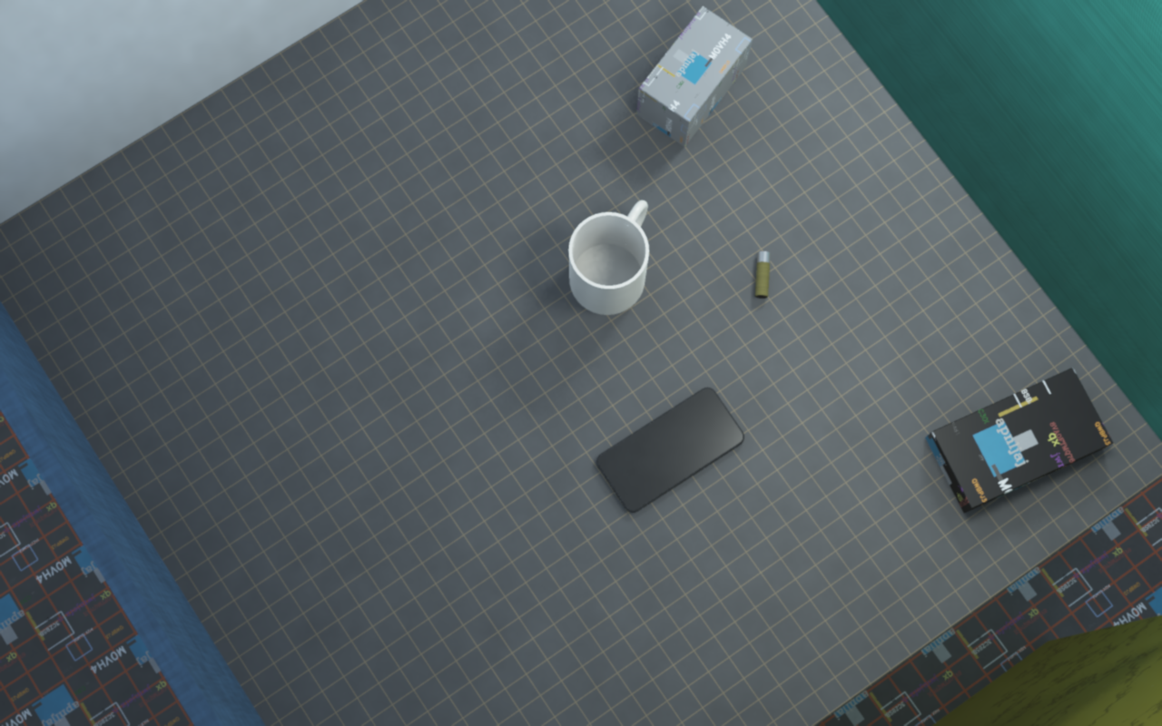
distance the phone at (670, 449) and the mug at (609, 260)
Answer in m.
Answer: 0.22 meters
how far away is the box at (694, 76) from the camera in this shot
Answer in m.
Answer: 1.72 meters
What distance is the phone at (670, 449) from the camera at, in m?
Answer: 1.69 meters
Does the gap between the lens and the mug at (609, 260) exceed 3 meters? Reply YES or NO.
Answer: NO
farther from camera: point (1028, 129) or point (691, 399)?
Answer: point (1028, 129)
Checking: how far is point (760, 261) from my camera right now, in m?
Answer: 1.74 meters
